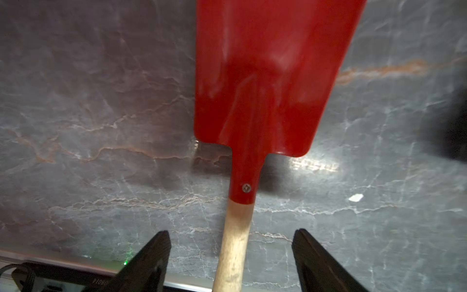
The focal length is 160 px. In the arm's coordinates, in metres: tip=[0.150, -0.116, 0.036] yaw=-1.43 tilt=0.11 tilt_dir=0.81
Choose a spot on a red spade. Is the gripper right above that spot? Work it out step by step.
Red spade: pixel (265, 75)
Spot straight below the gripper: (232, 230)
Error right in the picture: about 0.016 m
Error up in the picture: about 0.082 m
Picture right, in the arm's axes = (cos(yaw), sin(yaw)) = (cos(-1.43), sin(-1.43)) = (0.140, -0.990)
Picture up, in the arm's axes = (-sin(yaw), cos(yaw)) = (0.990, 0.140)
Move = error right * picture right + error up * picture up = 0.016 * (0.140, -0.990) + 0.082 * (0.990, 0.140) = (0.083, -0.004) m
Goal = tip + move = (0.150, -0.116) + (0.083, -0.004) = (0.233, -0.120) m
Length of the move = sqrt(0.083^2 + (-0.004)^2) = 0.083 m
Lined up (within 0.02 m)? 0.083 >= 0.02, so no
